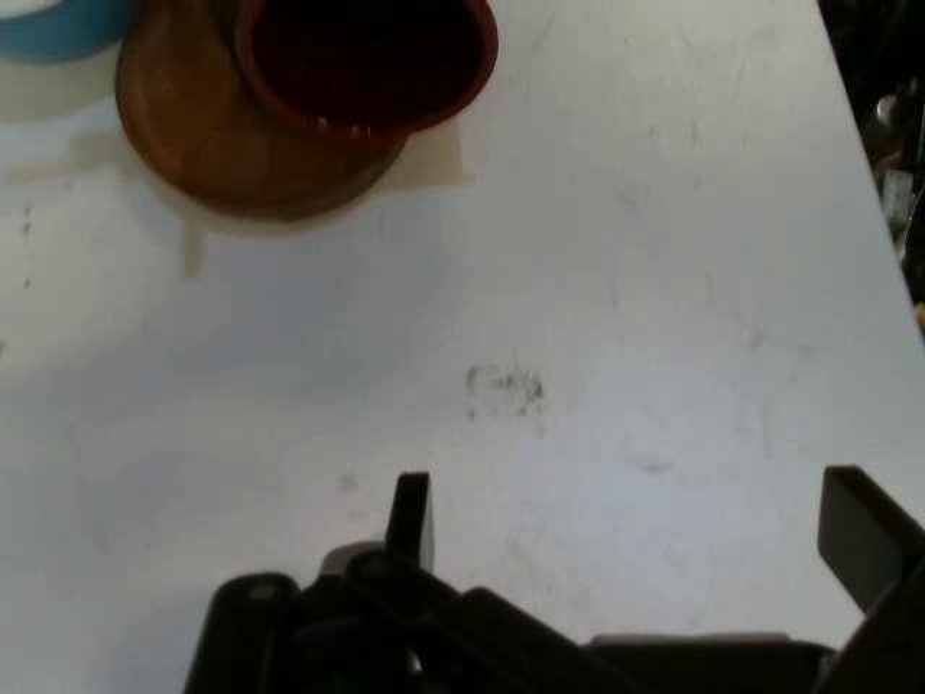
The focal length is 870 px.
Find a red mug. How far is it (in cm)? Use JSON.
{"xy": [354, 68], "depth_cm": 38.6}
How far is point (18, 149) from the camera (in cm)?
44.0
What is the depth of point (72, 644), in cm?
36.6
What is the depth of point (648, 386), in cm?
38.2
